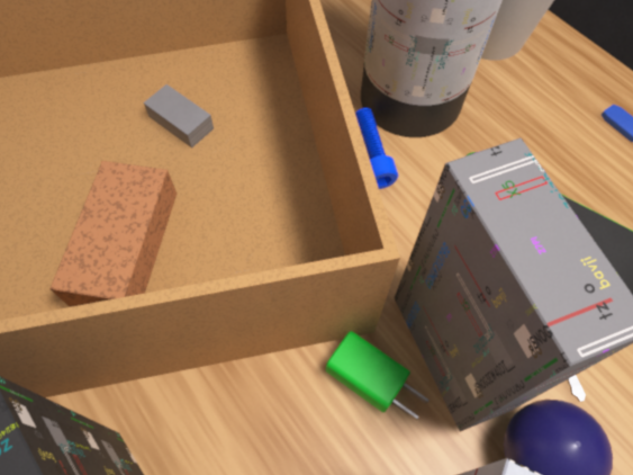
**Question:** closest to cam between the charger at (370, 373) and the ball at (561, 445)?
**Answer:** the ball

**Question:** What distance separates the box at (116, 235) from the ball at (561, 445), in mm?
**Answer:** about 299 mm

**Question:** Next: the box at (116, 235) or the block at (179, 115), which is closer to the camera?
**Answer:** the box

**Question:** How far away from the viewer does the point at (256, 325) sit, in mm?
**Answer:** about 317 mm

**Question:** The point at (123, 466): more than 130 mm from the lens or not? Yes or no?
**Answer:** yes

